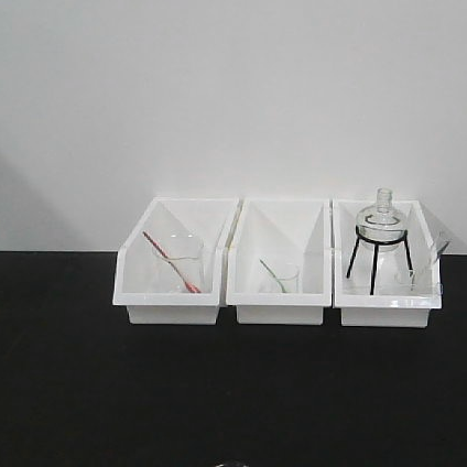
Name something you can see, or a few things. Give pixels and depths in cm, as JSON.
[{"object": "small beaker in middle bin", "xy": [277, 282], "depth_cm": 89.9}, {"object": "black tripod stand", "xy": [351, 261], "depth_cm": 98.5}, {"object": "glass beaker in left bin", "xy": [185, 251], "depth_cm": 98.5}, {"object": "red stirring rod", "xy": [148, 236], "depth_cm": 85.7}]
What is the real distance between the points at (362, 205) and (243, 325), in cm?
29.7
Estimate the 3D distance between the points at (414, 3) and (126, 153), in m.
0.541
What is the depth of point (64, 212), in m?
0.999
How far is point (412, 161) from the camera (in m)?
0.936
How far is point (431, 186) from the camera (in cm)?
95.2
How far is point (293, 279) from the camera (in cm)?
91.9
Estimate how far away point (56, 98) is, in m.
0.916
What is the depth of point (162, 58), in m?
0.877
